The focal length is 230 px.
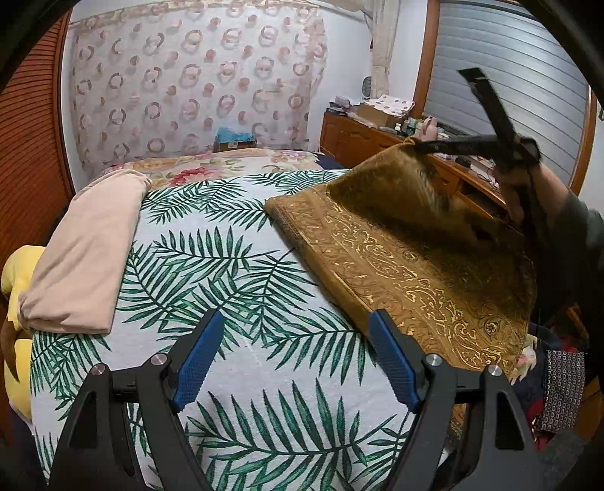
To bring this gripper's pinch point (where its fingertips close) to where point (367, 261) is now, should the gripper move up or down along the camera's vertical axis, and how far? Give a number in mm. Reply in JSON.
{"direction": "up", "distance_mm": 27}

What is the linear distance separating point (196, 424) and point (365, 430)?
0.387 feet

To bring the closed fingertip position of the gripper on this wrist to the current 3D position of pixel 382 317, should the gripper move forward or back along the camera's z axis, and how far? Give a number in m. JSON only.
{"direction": "back", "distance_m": 0.030}

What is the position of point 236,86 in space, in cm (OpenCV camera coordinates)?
(-48.9, -136.7, 150.3)

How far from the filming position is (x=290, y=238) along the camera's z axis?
26.9 centimetres

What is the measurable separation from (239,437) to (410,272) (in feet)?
0.735

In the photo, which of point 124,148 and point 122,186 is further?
point 124,148

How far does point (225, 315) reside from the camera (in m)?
0.186

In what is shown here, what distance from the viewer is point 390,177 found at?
0.922 ft

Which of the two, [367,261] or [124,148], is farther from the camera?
[124,148]

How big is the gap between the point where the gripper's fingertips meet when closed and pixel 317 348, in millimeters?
63

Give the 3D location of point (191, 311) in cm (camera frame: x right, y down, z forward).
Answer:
(-9.0, 4.9, 18.3)

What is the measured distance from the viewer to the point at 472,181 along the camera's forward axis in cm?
95.7

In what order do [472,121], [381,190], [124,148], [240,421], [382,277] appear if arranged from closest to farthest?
[240,421] → [382,277] → [381,190] → [472,121] → [124,148]

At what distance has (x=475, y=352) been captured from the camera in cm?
16.1

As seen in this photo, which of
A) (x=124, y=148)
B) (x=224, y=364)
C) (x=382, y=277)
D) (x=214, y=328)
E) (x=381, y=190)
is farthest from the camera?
(x=124, y=148)

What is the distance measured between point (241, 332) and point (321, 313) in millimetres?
72

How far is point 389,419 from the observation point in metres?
0.133

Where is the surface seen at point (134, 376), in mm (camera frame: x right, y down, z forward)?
(-58, 43, 60)

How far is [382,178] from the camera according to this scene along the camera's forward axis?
0.287 m

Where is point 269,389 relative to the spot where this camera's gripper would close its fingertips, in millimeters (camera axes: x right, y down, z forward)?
(-19, 61, 15)

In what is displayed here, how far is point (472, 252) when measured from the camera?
0.916 ft

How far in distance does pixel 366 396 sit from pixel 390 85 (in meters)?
2.307

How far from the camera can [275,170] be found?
1.149 metres

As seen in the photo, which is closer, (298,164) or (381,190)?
(381,190)

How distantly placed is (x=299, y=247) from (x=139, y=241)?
192 millimetres

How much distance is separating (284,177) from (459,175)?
115.0cm
